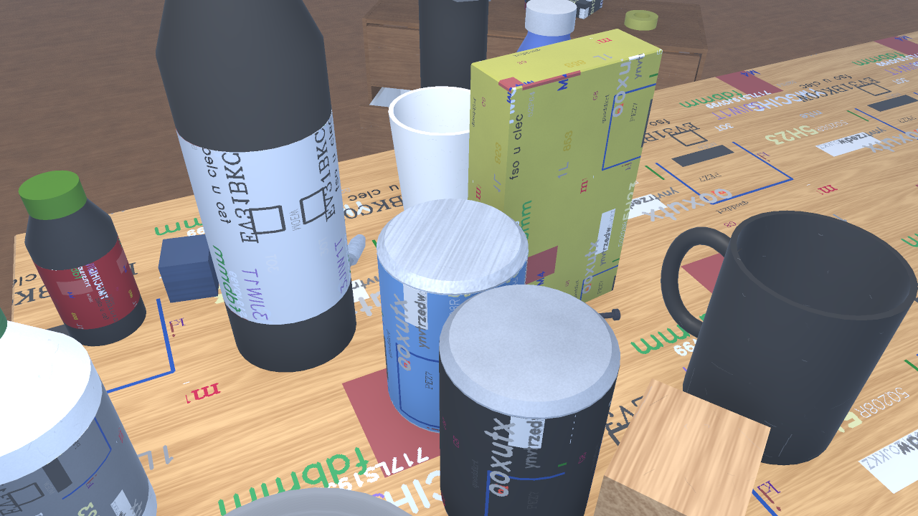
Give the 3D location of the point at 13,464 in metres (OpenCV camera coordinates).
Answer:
(-0.162, 0.075, 0.245)

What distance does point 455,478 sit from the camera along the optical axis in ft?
0.981

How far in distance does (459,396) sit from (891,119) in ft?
2.037

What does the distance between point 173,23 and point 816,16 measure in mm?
3808

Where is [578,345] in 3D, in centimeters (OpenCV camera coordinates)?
(4.8, 3.5, 27.2)

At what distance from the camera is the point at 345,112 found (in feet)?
8.244

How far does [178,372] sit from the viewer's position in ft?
1.320

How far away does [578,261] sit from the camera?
0.422 metres

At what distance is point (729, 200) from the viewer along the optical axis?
55.3 centimetres

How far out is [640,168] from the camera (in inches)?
23.23

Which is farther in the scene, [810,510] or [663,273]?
[663,273]

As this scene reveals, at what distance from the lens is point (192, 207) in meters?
0.536

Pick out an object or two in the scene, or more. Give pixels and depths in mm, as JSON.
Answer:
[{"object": "box", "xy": [564, 150], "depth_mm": 359}, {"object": "bottle", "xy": [80, 260], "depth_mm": 380}]

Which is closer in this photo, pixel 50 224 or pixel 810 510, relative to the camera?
pixel 810 510

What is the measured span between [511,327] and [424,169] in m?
0.170

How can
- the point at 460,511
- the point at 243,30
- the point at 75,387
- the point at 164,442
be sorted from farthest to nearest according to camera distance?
1. the point at 164,442
2. the point at 460,511
3. the point at 243,30
4. the point at 75,387

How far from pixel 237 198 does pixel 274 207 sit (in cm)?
1.7

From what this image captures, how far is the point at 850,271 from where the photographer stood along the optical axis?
35.4 centimetres
